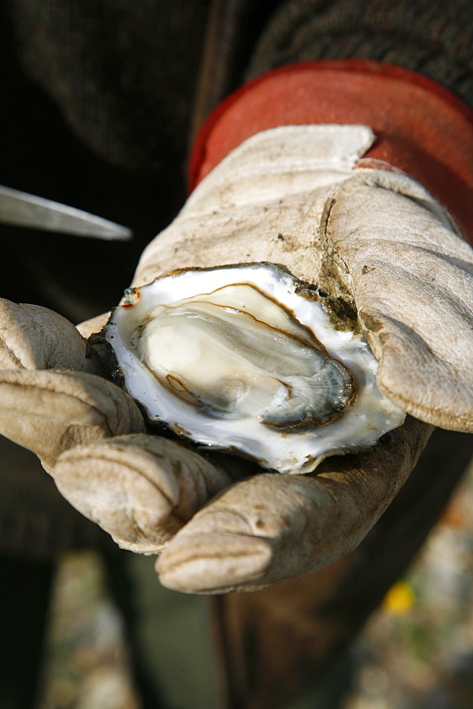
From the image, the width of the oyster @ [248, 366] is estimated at 63 millimetres.
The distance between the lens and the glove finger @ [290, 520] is 185 millimetres.
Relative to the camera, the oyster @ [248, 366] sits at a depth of 250 millimetres.
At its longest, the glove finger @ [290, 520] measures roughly 80 millimetres.
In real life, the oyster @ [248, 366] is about 103 millimetres long.
